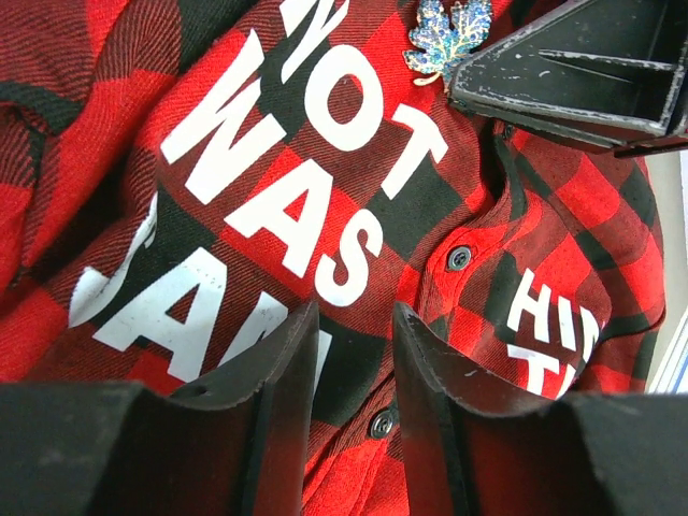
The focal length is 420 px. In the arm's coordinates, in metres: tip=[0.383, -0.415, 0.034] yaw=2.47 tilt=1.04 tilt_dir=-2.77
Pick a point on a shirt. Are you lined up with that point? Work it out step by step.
Shirt: at (220, 163)
Going straight down, the gripper lands at: (333, 309)
Offset right in the picture ≈ -0.045 m
Offset up in the picture ≈ 0.049 m
Picture right, in the arm's axes = (cos(yaw), sin(yaw)) = (cos(2.47), sin(2.47)) = (-0.783, 0.622)
Picture up, in the arm's axes = (-sin(yaw), cos(yaw)) = (-0.622, -0.783)
Move = offset right × picture right + offset up × picture up = -0.045 × (-0.783, 0.622) + 0.049 × (-0.622, -0.783) = (0.005, -0.066) m
Target = tip + move = (0.383, -0.415) + (0.005, -0.066) = (0.388, -0.481) m
Length of the move = √(0.005² + (-0.066)²) = 0.066 m
Lined up (within 0.02 m)? 0.066 ≥ 0.02, so no
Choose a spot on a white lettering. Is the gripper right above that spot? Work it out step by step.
White lettering: at (263, 212)
Going straight down, the gripper lands at: (333, 309)
Offset right in the picture ≈ -0.030 m
Offset up in the picture ≈ 0.035 m
Picture right, in the arm's axes = (cos(yaw), sin(yaw)) = (cos(2.47), sin(2.47)) = (-0.783, 0.622)
Picture up, in the arm's axes = (-sin(yaw), cos(yaw)) = (-0.622, -0.783)
Move = offset right × picture right + offset up × picture up = -0.030 × (-0.783, 0.622) + 0.035 × (-0.622, -0.783) = (0.002, -0.046) m
Target = tip + move = (0.383, -0.415) + (0.002, -0.046) = (0.385, -0.461) m
Length of the move = √(0.002² + (-0.046)²) = 0.046 m
Lined up (within 0.02 m)? 0.046 ≥ 0.02, so no
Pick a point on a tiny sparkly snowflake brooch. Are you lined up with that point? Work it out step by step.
Tiny sparkly snowflake brooch: at (447, 45)
Going straight down, the gripper lands at: (333, 309)
Offset right in the picture ≈ 0.046 m
Offset up in the picture ≈ 0.106 m
Picture right, in the arm's axes = (cos(yaw), sin(yaw)) = (cos(2.47), sin(2.47)) = (-0.783, 0.622)
Picture up, in the arm's axes = (-sin(yaw), cos(yaw)) = (-0.622, -0.783)
Move = offset right × picture right + offset up × picture up = 0.046 × (-0.783, 0.622) + 0.106 × (-0.622, -0.783) = (-0.102, -0.054) m
Target = tip + move = (0.383, -0.415) + (-0.102, -0.054) = (0.281, -0.469) m
Length of the move = √((-0.102)² + (-0.054)²) = 0.115 m
Lined up (within 0.02 m)? 0.115 ≥ 0.02, so no
